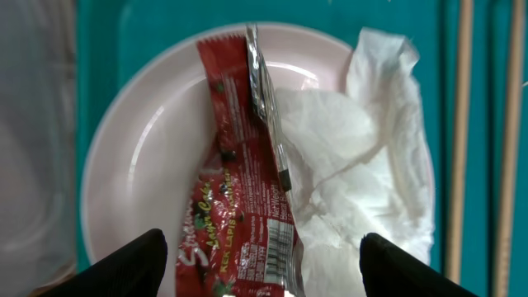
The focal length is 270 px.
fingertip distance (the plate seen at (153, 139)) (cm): 8.6
